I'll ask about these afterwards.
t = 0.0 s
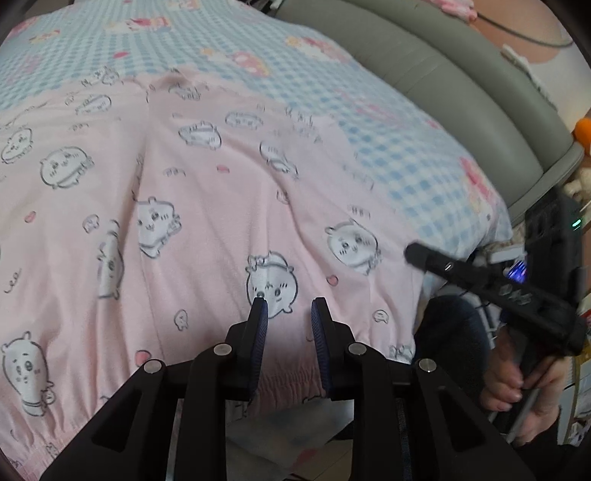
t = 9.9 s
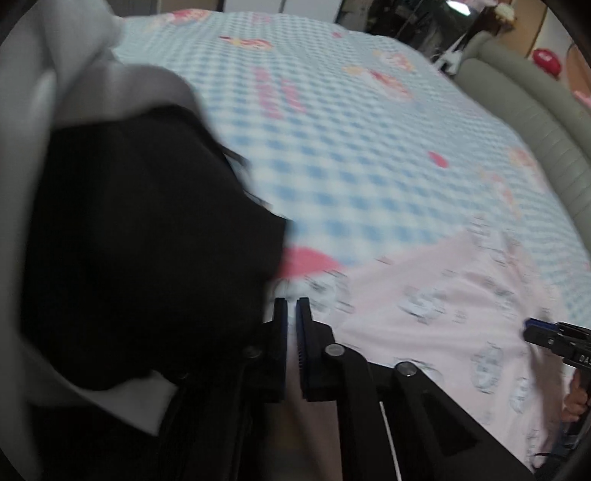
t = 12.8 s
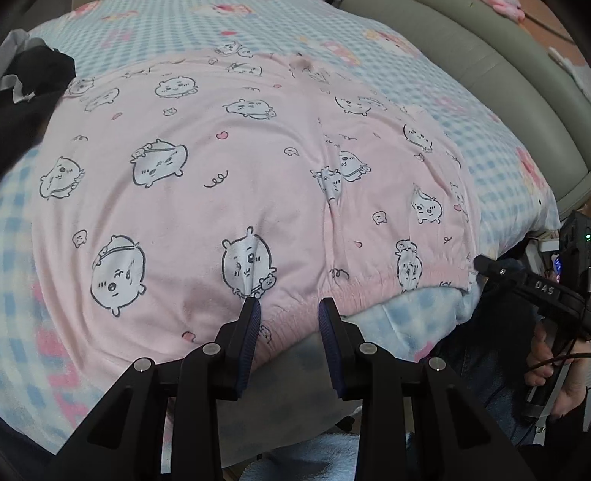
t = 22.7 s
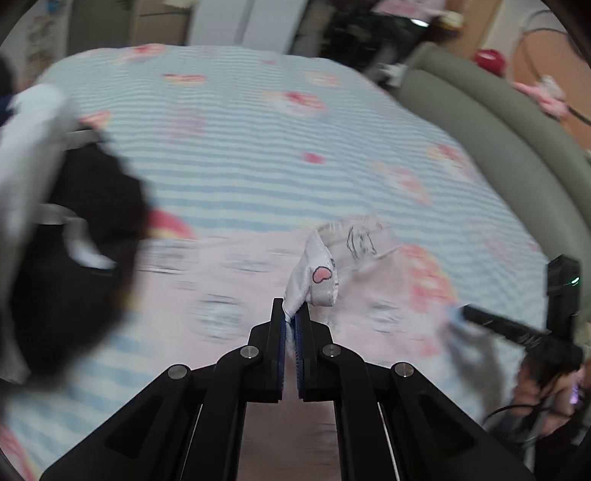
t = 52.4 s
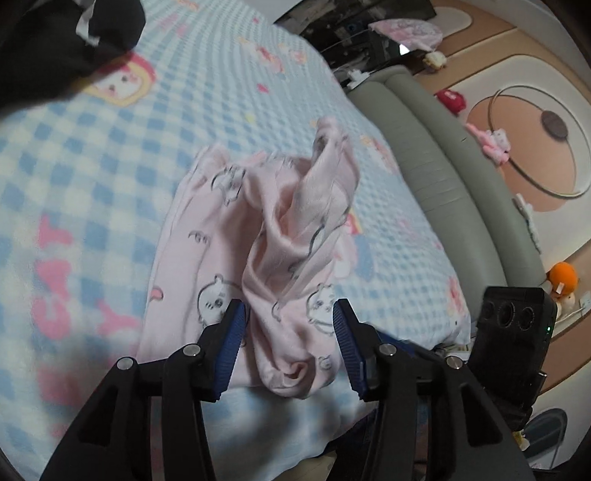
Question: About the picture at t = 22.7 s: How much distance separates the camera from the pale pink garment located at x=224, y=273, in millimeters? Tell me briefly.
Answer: It's 224 mm away.

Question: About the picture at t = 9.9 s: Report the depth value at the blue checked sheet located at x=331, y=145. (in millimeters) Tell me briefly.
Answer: 220 mm from the camera.

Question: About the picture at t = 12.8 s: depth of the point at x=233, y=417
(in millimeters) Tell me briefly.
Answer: Depth: 93 mm.

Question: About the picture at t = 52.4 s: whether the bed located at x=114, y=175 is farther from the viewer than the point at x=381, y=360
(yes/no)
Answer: yes

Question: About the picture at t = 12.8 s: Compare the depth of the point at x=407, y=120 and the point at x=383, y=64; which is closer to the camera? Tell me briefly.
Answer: That's the point at x=407, y=120.

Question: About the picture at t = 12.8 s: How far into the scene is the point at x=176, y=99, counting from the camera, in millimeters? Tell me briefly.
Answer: 161 mm.

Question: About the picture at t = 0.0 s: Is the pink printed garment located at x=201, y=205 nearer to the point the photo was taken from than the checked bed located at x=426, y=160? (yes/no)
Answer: yes

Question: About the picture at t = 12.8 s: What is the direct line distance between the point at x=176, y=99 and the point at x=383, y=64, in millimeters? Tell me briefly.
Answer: Roughly 506 mm in a straight line.

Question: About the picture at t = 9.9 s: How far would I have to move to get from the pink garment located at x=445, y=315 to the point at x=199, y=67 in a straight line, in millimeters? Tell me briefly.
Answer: It's about 442 mm.

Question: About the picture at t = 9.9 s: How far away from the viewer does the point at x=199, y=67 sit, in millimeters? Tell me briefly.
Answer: Approximately 275 mm.

